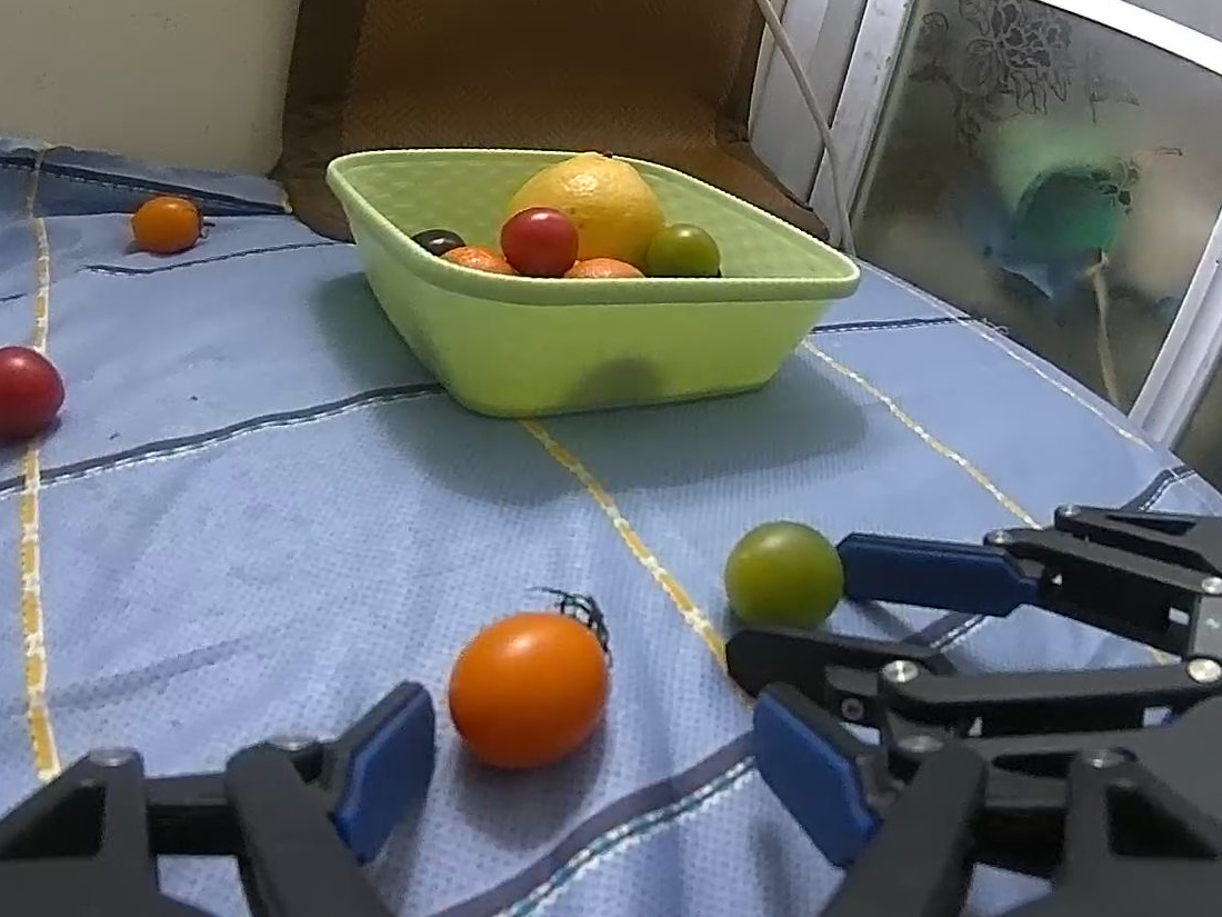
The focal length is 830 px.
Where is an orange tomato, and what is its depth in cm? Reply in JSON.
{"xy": [531, 683], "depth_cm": 14.7}
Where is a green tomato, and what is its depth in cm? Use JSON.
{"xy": [784, 572], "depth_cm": 19.4}
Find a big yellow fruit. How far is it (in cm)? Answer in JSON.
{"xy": [599, 191], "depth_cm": 30.1}
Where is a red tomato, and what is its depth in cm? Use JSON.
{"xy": [19, 392], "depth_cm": 19.5}
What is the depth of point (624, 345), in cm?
25.0
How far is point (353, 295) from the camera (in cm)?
32.4
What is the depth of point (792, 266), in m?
0.322
